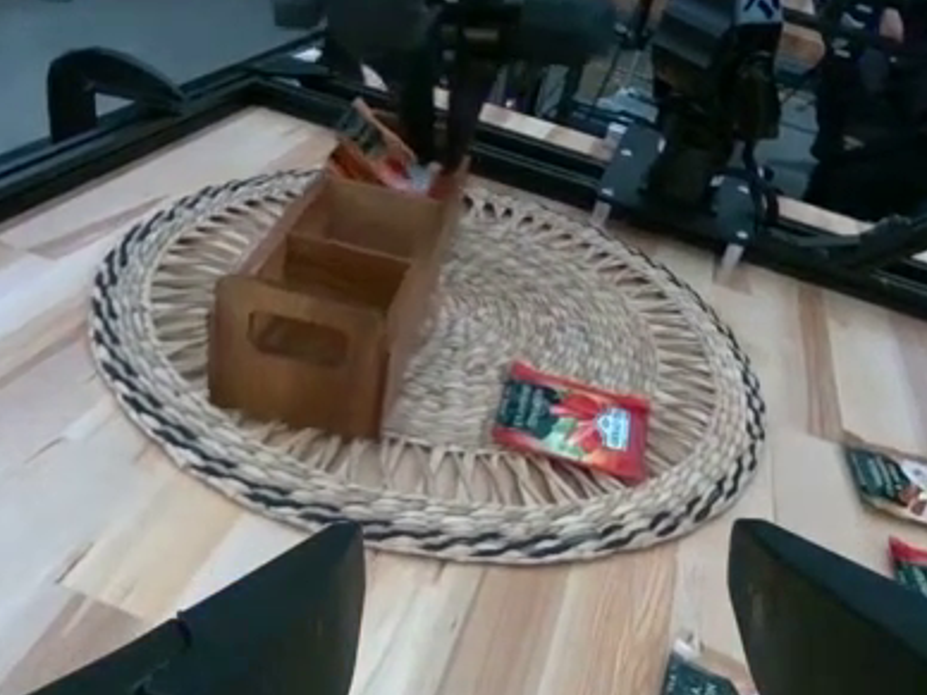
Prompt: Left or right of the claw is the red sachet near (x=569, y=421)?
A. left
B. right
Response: B

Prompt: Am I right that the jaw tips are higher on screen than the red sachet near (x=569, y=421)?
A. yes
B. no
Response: B

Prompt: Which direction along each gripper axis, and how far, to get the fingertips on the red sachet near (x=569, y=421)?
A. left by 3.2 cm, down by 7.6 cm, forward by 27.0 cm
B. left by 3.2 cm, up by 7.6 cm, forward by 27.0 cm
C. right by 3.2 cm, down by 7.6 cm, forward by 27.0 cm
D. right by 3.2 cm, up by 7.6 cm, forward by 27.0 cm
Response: C

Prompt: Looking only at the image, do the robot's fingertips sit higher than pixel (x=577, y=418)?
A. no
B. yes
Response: A

